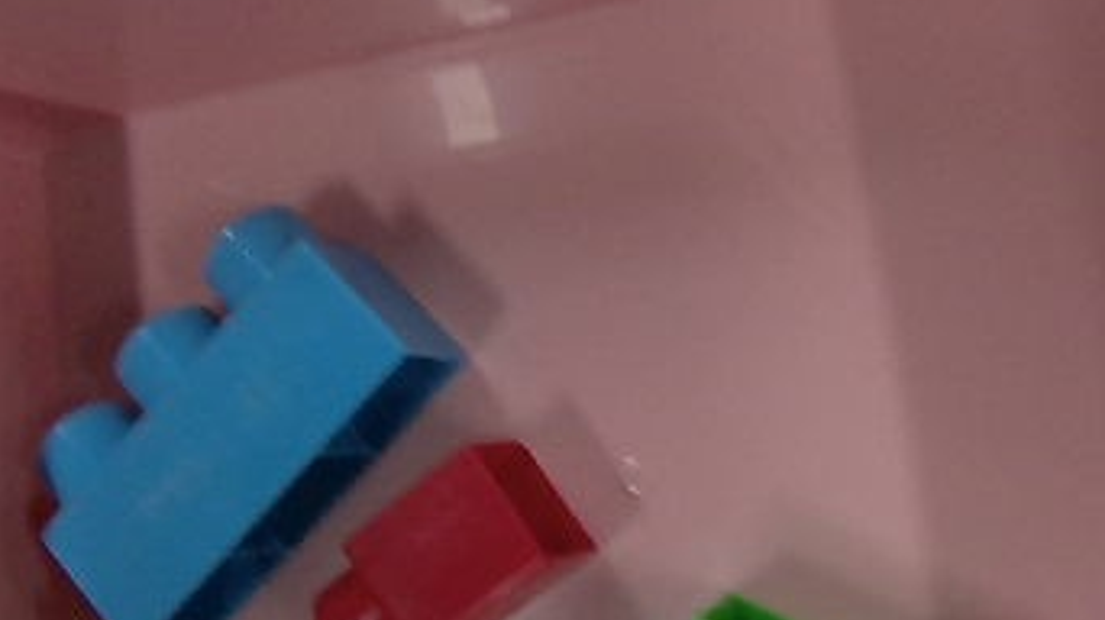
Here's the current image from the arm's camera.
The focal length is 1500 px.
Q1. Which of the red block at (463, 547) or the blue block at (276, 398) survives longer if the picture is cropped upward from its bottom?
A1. the blue block

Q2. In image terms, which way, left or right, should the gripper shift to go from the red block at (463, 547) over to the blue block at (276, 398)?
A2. left

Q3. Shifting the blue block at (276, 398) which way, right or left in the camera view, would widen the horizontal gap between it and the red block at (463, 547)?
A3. left

